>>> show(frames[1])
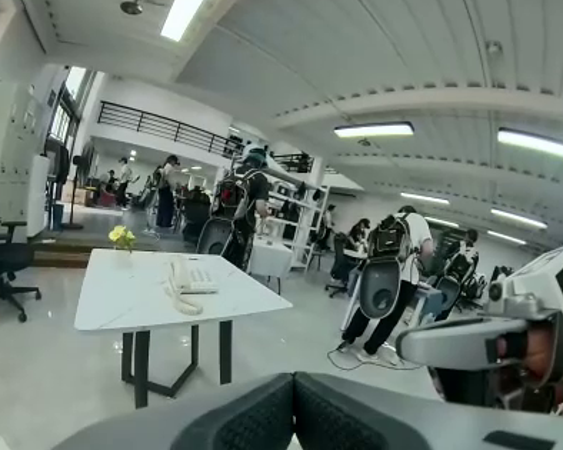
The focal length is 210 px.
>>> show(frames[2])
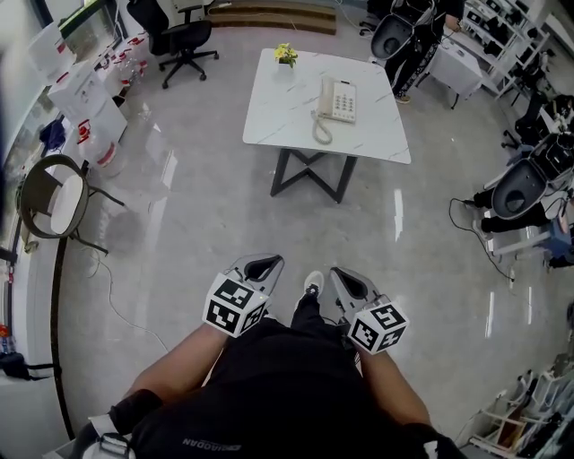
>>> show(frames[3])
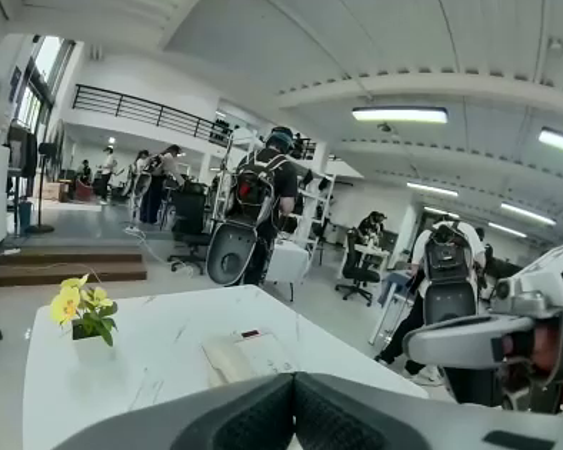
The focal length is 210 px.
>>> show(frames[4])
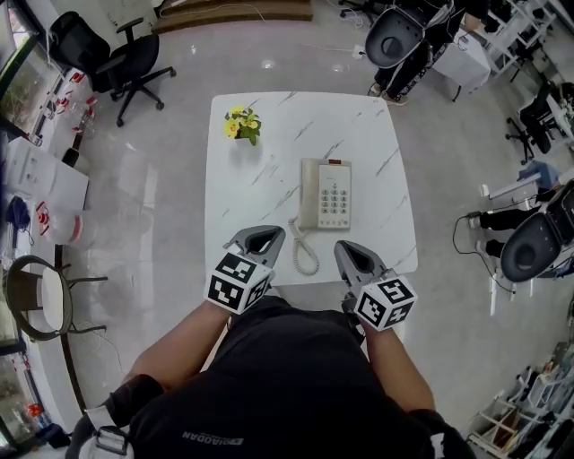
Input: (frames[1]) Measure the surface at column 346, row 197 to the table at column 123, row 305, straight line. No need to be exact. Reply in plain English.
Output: Measured in 3D, the distance from the surface at column 346, row 197 to the table at column 123, row 305 is 6.4 m.
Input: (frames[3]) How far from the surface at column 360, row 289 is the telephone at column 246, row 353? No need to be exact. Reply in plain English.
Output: Straight-line distance, the telephone at column 246, row 353 to the surface at column 360, row 289: 3.3 m.
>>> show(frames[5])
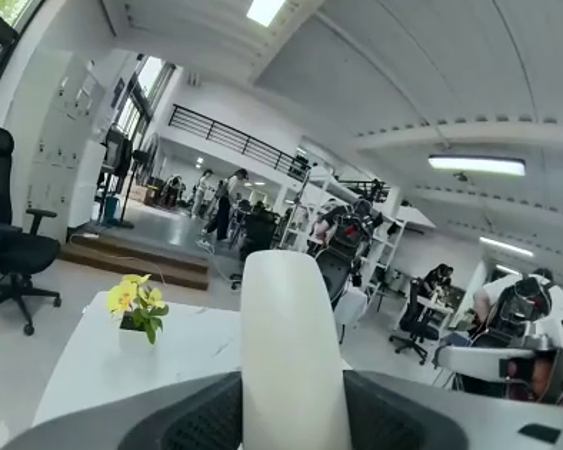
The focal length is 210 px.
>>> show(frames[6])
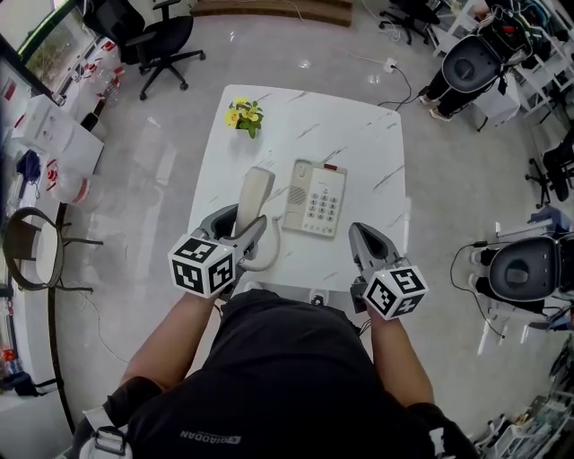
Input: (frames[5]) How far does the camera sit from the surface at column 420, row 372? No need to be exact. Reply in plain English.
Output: The surface at column 420, row 372 sits 2.0 m from the camera.
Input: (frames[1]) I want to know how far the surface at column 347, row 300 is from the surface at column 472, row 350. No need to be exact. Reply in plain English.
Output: A straight line from the surface at column 347, row 300 to the surface at column 472, row 350 would be 3.7 m long.
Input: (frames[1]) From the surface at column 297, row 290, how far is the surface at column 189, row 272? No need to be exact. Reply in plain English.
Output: From the surface at column 297, row 290 to the surface at column 189, row 272 it is 2.8 m.
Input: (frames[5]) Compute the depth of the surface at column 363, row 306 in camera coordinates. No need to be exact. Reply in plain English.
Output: From the look of it, the surface at column 363, row 306 is 2.2 m from the camera.
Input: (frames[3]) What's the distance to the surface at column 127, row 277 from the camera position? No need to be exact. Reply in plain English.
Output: In camera coordinates, the surface at column 127, row 277 has a depth of 2.1 m.
